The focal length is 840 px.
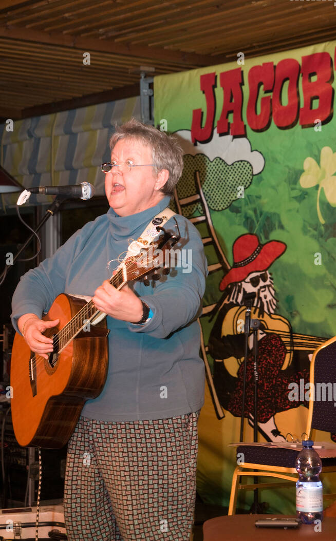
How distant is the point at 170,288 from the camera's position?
2183mm

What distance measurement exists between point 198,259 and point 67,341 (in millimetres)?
460

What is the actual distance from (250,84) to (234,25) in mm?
520

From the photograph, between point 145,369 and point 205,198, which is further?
point 205,198

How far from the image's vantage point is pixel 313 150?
459cm

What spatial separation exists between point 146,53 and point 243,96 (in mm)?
1025

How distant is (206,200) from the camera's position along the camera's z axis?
5.21 m

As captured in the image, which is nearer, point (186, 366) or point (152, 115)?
point (186, 366)

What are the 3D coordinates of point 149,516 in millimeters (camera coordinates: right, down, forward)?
(-49, 659, 2232)

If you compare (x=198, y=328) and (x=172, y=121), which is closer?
(x=198, y=328)

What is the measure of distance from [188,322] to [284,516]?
0.78 metres

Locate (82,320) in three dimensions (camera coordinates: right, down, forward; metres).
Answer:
(-0.24, 0.14, 2.36)

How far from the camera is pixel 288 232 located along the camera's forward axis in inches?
186

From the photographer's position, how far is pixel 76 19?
501cm

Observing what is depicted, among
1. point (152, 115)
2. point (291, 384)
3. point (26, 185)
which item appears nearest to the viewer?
point (291, 384)

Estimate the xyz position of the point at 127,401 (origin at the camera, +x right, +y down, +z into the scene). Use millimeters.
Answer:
(-111, 354, 2260)

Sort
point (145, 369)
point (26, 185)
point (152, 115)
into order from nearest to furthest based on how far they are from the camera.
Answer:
point (145, 369), point (152, 115), point (26, 185)

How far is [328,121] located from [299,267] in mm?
806

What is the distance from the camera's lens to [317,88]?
4.55 m

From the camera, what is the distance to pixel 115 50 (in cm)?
554

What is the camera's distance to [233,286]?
5087mm

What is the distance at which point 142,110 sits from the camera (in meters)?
5.52

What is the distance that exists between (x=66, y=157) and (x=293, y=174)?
8.07ft
